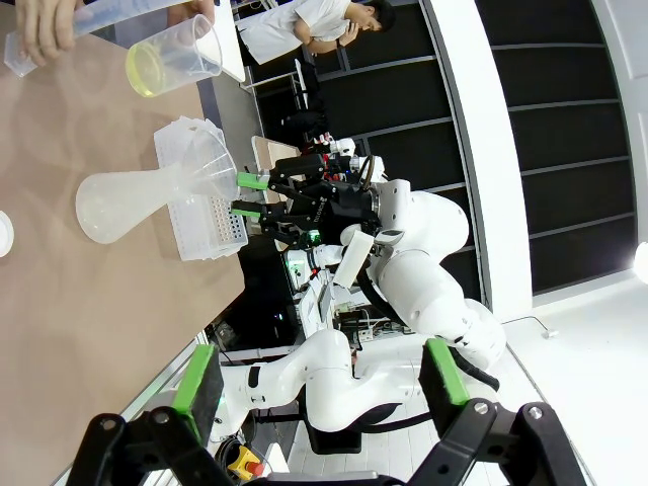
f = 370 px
> For this image, determine the depth of point x=268, y=96.
A) 1.04 m B) 2.18 m C) 9.62 m D) 4.58 m
D
> What depth would a depth sensor at the camera report for point x=591, y=308?
A) 3.90 m B) 2.41 m
A
> How far back from the lens is point x=467, y=31?
A) 3.98 m B) 6.97 m
A
> Is it the case that point x=83, y=129 is closer to the camera than point x=370, y=71?
A) No B) Yes
B
> How far is point x=402, y=468 from where the picture was taken?
A) 1.75 m B) 2.60 m C) 0.79 m D) 1.18 m
B
